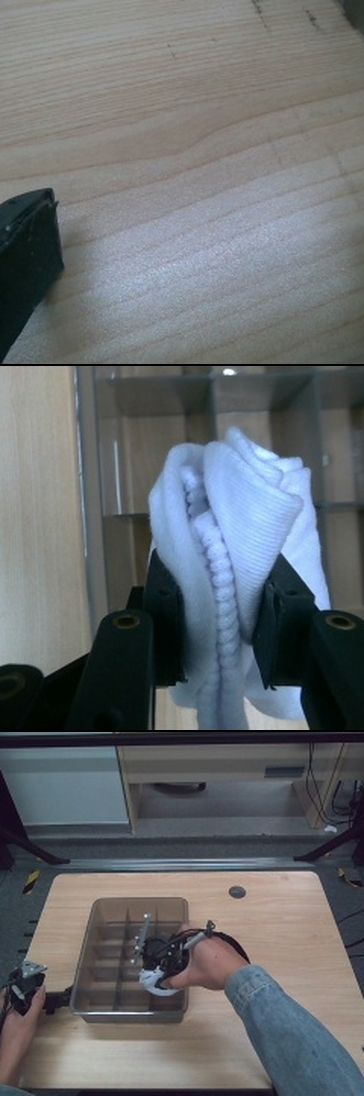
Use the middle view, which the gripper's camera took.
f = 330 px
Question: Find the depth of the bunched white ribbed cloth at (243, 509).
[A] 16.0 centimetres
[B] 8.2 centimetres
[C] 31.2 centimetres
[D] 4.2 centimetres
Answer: B

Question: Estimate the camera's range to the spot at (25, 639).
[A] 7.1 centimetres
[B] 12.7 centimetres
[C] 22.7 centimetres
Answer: C

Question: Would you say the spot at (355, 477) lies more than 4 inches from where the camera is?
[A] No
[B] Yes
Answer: B

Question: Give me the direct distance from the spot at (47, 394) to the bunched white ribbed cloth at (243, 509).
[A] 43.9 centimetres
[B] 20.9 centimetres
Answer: B

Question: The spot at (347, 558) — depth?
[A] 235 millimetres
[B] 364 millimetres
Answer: A

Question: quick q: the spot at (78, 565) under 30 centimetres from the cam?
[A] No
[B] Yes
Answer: B

